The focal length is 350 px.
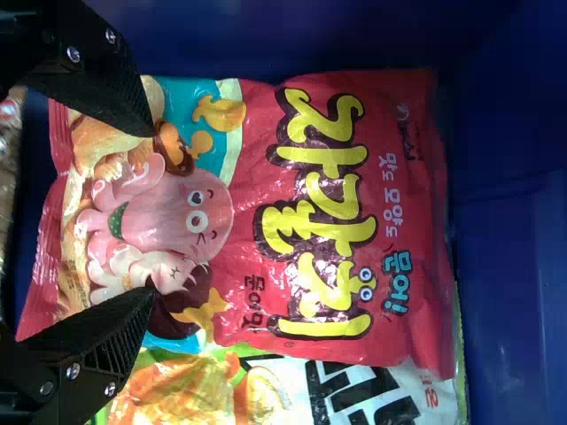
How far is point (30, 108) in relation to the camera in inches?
9.05

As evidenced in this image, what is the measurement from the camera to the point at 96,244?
165 mm

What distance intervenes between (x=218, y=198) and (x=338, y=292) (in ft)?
0.256

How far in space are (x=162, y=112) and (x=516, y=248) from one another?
19.1 cm

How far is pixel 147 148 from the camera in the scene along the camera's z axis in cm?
17.1

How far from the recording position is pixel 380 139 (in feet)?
0.624

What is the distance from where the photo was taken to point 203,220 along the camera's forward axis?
0.171 metres

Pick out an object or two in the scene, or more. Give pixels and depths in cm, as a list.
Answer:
- red snack bag (252, 213): 17.6 cm

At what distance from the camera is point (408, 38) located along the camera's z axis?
19.3cm

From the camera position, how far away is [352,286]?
0.182 m

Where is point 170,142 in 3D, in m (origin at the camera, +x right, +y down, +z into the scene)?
(-0.058, -0.034, 0.174)

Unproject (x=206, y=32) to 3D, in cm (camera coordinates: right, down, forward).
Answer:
(-4.4, -9.7, 18.9)

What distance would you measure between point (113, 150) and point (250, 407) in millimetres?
150

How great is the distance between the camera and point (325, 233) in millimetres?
179

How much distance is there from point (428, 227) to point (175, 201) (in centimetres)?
13.6
